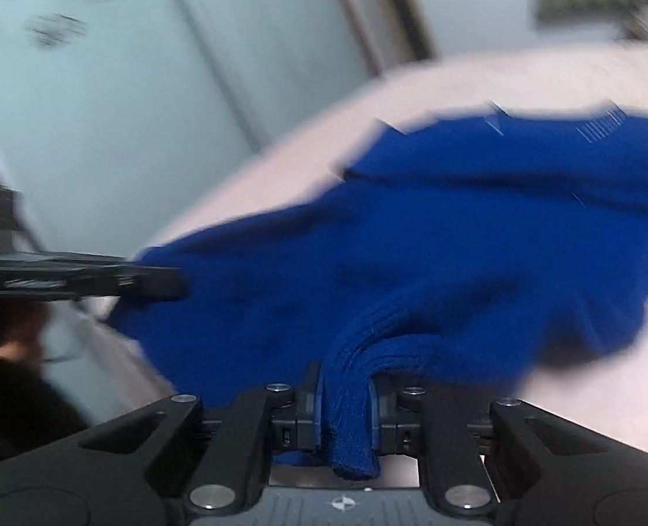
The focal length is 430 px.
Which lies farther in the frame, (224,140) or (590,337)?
(224,140)

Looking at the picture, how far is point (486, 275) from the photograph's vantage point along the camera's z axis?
0.22 meters

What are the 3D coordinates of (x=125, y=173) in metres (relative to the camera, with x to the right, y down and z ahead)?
(-0.504, -0.225, 0.998)

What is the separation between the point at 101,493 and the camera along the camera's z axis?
5.1 cm

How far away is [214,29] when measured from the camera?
3.685ft

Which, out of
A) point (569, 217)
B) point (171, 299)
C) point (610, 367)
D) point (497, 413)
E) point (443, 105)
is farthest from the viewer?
point (443, 105)

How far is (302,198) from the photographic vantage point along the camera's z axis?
580mm

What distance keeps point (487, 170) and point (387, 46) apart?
5.153ft

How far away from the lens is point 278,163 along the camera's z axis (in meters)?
0.76

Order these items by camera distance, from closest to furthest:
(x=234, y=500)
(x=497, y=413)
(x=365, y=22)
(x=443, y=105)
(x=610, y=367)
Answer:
1. (x=234, y=500)
2. (x=497, y=413)
3. (x=610, y=367)
4. (x=443, y=105)
5. (x=365, y=22)

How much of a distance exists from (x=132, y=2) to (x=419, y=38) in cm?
98.5

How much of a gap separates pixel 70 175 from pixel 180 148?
335mm

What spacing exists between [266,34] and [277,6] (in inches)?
5.98

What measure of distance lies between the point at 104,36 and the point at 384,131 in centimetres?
82.5

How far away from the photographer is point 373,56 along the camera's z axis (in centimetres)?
177.3

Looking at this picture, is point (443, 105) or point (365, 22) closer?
point (443, 105)

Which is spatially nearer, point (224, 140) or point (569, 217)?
point (569, 217)

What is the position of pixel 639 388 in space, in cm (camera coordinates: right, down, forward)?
(16.9, 6.8, 17.9)

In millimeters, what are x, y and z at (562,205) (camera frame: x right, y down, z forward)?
(203, -49, 326)

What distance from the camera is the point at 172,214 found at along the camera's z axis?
1.11 meters

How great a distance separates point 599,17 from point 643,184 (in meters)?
1.41

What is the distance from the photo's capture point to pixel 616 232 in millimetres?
271

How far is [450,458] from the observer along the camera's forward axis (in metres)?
0.07
